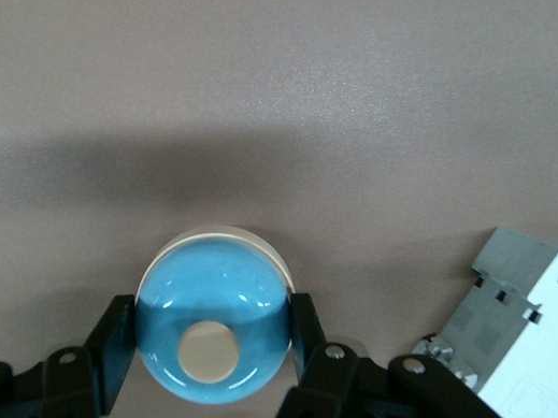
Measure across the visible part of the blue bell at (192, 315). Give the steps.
True span: about 5.2 cm
Edge pixels: (137, 315), (288, 315)
Span in pixels = 288 - 137 = 151 px
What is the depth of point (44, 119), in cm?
16.9
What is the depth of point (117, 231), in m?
0.171
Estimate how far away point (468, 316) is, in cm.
16.1
